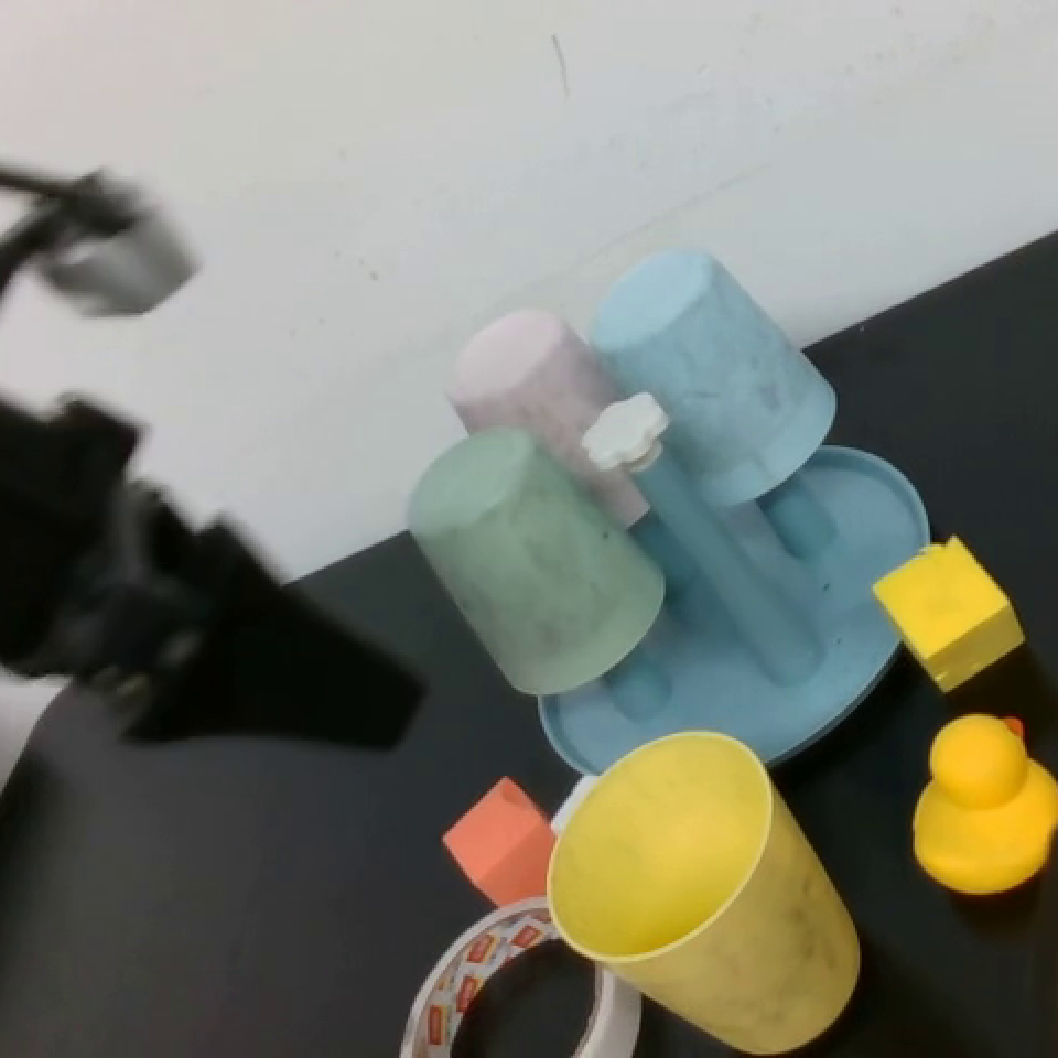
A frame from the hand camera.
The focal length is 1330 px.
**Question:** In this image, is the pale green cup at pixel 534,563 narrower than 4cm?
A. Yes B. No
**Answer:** B

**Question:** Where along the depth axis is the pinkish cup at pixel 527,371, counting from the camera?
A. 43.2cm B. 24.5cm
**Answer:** A

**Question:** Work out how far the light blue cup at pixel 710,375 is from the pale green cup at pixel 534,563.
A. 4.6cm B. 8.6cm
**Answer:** B

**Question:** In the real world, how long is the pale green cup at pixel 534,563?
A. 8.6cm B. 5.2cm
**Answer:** A

